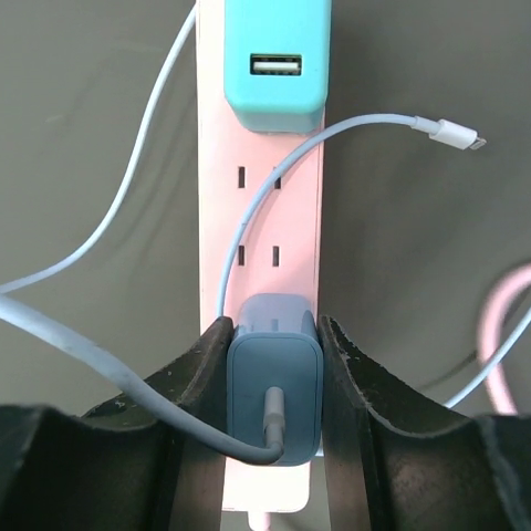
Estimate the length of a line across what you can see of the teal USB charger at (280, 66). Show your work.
True span ≈ 2.6 cm
Endpoints: (224, 65), (327, 67)
Span in the image = √((327 - 224)² + (67 - 65)²) = 103 px
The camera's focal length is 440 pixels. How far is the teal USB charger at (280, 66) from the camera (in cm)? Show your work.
Depth = focal length · true span / span in the image = 440 · 2.6 / 103 = 11.1 cm
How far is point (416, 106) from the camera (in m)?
0.17
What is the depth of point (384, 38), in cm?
16.8
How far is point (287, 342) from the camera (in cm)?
12.4
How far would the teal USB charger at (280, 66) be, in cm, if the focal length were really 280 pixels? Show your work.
Depth = focal length · true span / span in the image = 280 · 2.6 / 103 = 7.1 cm
